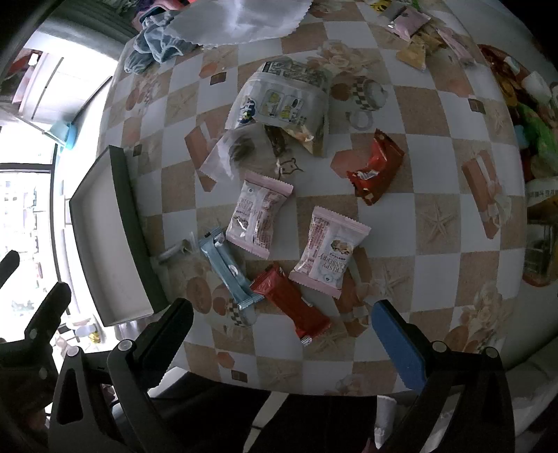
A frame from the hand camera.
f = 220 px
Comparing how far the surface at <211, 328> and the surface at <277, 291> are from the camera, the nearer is the surface at <277, 291>.
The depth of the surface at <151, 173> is 26.3cm.
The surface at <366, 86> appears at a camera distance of 17.8cm.
